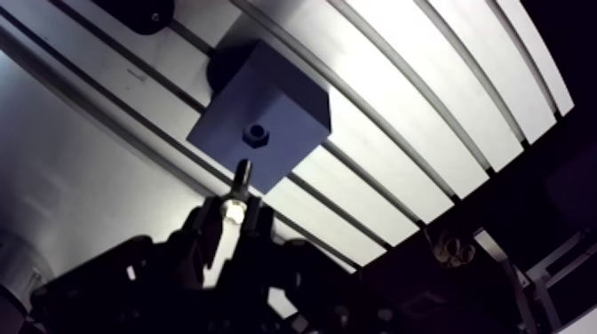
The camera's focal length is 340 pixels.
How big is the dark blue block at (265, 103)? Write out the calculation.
Physical span ≈ 9.6 cm
Opposite edges: (221, 164), (294, 65)
Span in pixels = √((294 − 221)² + (164 − 65)²) = 123 px
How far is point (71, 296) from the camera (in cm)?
9.3
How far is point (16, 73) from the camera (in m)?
0.262
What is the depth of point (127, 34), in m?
0.257
